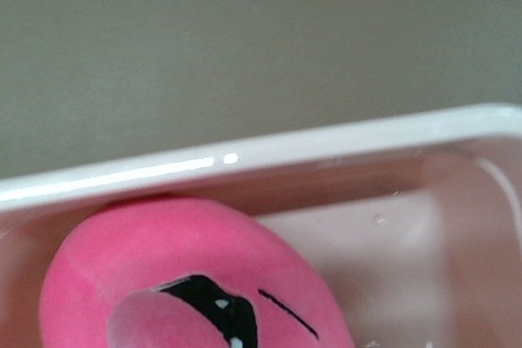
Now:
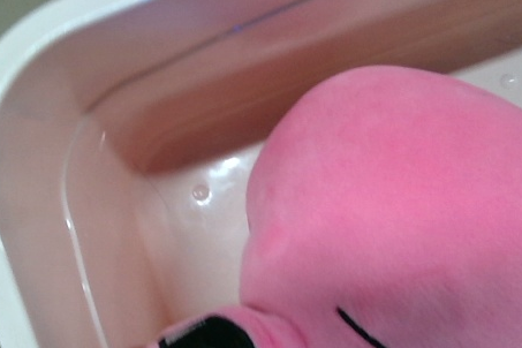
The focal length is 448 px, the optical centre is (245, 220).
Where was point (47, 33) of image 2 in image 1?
out of view
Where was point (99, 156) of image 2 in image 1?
[16, 245]
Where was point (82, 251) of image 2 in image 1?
out of view
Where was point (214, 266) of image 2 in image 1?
hidden
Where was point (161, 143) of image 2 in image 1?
hidden
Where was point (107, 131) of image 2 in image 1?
[25, 228]
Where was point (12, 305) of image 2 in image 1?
out of view
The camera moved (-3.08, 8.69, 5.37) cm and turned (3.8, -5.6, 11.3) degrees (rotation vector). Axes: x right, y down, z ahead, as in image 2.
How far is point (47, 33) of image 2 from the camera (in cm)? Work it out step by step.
Match in image 1: out of view, so can't triangulate
Estimated depth ~ 14.0 cm
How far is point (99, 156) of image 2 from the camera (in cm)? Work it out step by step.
Match in image 1: (16, 245)
Lens distortion: small
With the camera's turn undone = (16, 245) rotated by (-3.8, 5.6, -11.3) degrees = (78, 312)
Shift in y = 312 - 156 = 156 px
Pixels from centre = 312 - 220 = 92 px
Depth = (focal length * move down - pixels from centre * move ahead) / shift = (448 * 8.69 - 92 * 5.37) / 156 = (3893.12 - 494.04) / 156 = 3399.08 / 156 = 21.8 cm
